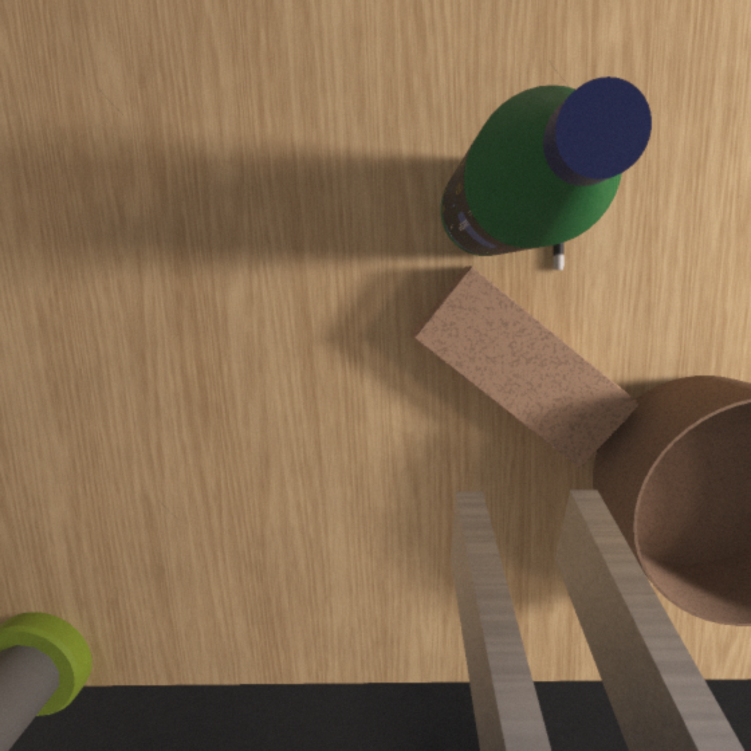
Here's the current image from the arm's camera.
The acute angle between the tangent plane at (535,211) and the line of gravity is 27°.
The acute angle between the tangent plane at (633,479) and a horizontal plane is 89°.
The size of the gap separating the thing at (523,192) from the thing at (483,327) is 0.9 centimetres.
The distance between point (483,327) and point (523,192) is 14.6 centimetres.
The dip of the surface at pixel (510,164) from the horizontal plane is 63°.
